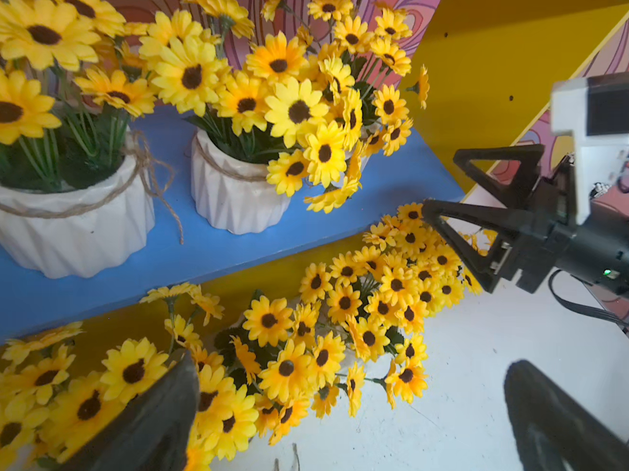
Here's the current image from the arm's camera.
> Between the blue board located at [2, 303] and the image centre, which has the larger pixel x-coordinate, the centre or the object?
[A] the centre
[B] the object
A
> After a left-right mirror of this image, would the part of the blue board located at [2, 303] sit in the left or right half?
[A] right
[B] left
A
